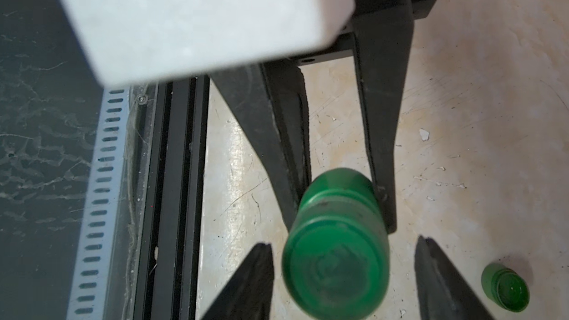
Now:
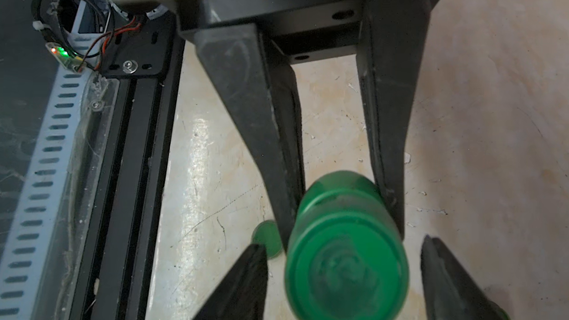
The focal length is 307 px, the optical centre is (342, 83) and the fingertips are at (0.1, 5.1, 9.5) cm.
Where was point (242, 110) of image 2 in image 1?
[248, 118]
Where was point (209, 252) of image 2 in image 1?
[247, 225]
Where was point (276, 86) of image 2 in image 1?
[278, 93]
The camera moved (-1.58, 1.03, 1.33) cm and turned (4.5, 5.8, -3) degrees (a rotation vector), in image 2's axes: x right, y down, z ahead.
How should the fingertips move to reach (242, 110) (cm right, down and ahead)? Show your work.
Same point in image 1: (248, 118)
Lens distortion: small
Without the rotation = (248, 118) rotated by (-4.5, -5.8, 3) degrees = (209, 138)
Disparity in x = 209 - 242 = -33 px
Pixels from centre = 209 - 342 = -133 px
Depth = (focal length × move right - pixels from centre × move ahead) / disparity = (307 × (-1.58) - (-133) × 1.33) / (-33) = (-485.06 - (-176.89)) / (-33) = -308.17 / (-33) = 9.3 cm
Right of the camera = (x - centre x) × depth / focal length = (242 - 342) × 9.3 / 307 = -3.0 cm
Down from the camera = (y - centre y) × depth / focal length = (110 - 83) × 9.3 / 307 = 0.8 cm
Offset = (right, down, depth) - fingertips = (-3.0, 0.8, 9.3) - (0.1, 5.1, 9.5) = (-3.1, -4.3, -0.2) cm
Between the fingers? no
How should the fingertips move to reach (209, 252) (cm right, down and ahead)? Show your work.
Same point in image 1: (247, 225)
Lens distortion: small, but non-square pixels can throw off triangulation
Depth ≈ 30.0 cm
Right of the camera ≈ -13.0 cm
Down from the camera ≈ 15.5 cm
Offset = (right, down, depth) - fingertips = (-13.0, 15.5, 30.0) - (0.1, 5.1, 9.5) = (-13.1, 10.4, 20.5) cm
Between the fingers? no
